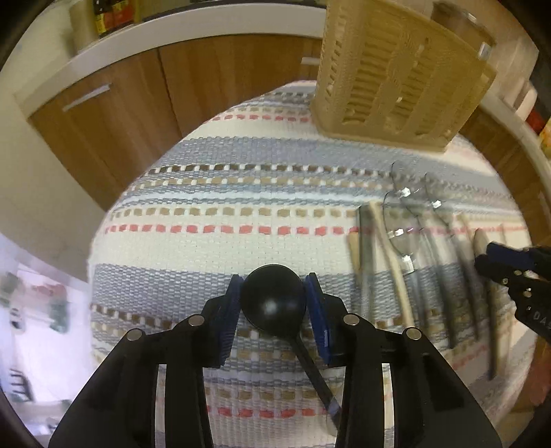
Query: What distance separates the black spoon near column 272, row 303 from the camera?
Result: Approx. 102 mm
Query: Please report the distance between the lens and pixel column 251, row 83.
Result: Approx. 298 mm
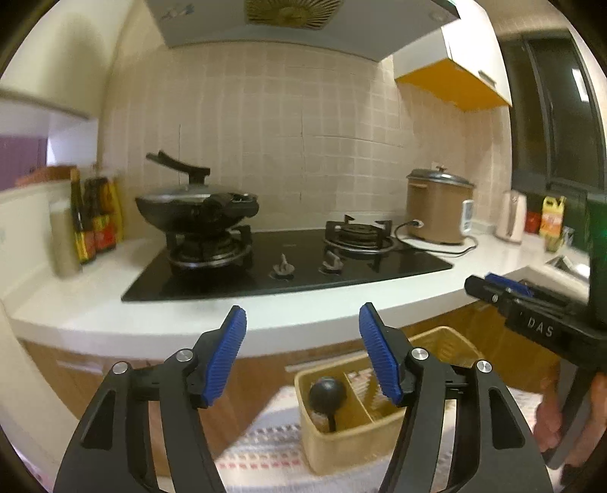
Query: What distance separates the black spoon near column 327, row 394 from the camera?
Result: Approx. 178 mm
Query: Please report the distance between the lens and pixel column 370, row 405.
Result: Approx. 245 mm
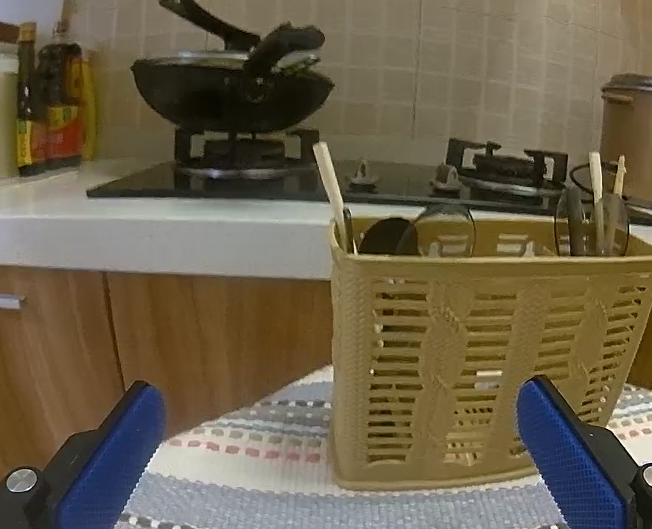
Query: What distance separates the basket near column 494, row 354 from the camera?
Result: Approx. 209 mm
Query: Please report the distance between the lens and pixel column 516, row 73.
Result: Approx. 883 mm
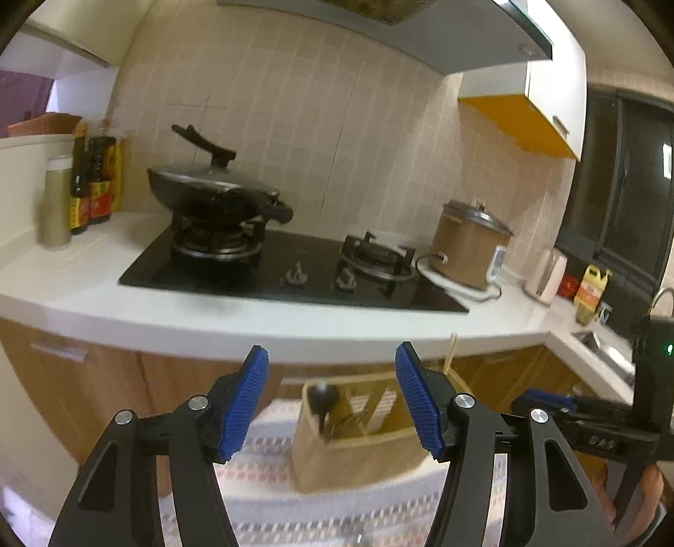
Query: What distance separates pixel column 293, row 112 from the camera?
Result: Approx. 735 mm
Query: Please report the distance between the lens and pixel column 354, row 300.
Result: Approx. 491 mm
